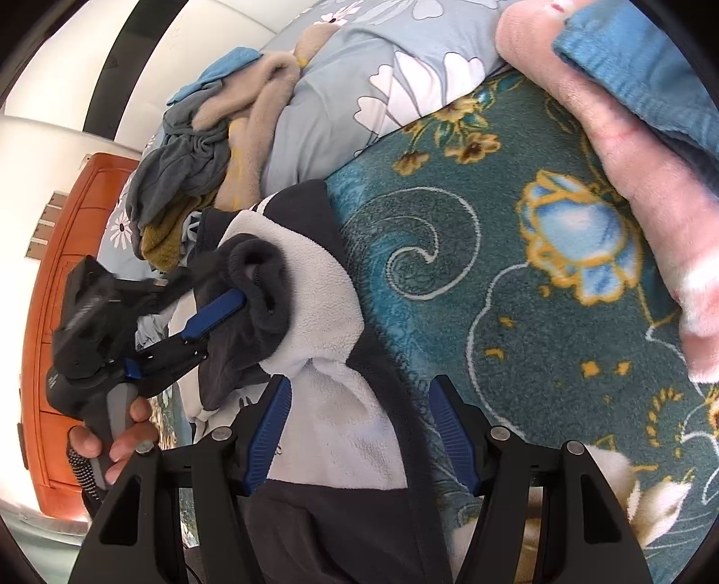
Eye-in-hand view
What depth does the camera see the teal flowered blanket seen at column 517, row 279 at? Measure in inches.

Roughly 5.2 inches

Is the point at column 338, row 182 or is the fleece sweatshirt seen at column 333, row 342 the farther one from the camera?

The point at column 338, row 182

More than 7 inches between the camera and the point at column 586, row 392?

Nope

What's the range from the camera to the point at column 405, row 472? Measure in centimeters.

Roughly 14.0 centimeters

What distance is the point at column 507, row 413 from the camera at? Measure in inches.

Roughly 4.9 inches

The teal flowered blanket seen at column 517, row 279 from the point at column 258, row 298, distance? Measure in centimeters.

Roughly 15.8 centimeters

